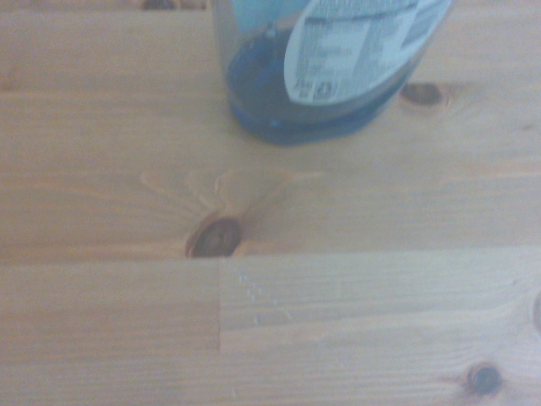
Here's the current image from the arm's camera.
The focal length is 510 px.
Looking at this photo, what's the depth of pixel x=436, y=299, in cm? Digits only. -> 27.3
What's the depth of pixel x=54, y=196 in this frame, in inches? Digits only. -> 10.8
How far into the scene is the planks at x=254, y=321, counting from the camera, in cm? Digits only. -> 26.5
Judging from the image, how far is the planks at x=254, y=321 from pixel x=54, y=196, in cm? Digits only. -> 12.6
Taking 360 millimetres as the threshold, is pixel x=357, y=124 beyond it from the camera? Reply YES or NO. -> NO
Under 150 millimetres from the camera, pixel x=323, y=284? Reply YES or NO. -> NO
